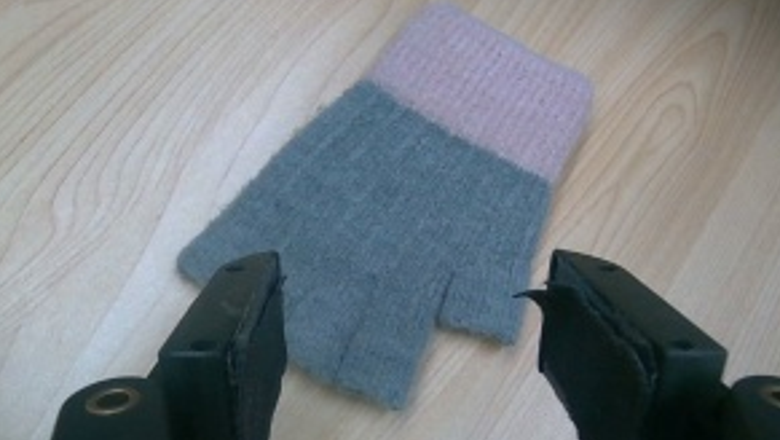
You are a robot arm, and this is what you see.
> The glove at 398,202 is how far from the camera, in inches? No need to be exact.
Roughly 8 inches.
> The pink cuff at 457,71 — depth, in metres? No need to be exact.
I'd say 0.24 metres.
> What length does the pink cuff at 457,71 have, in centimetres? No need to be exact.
Estimated 9 centimetres.
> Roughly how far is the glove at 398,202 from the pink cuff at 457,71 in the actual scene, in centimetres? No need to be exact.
About 7 centimetres.
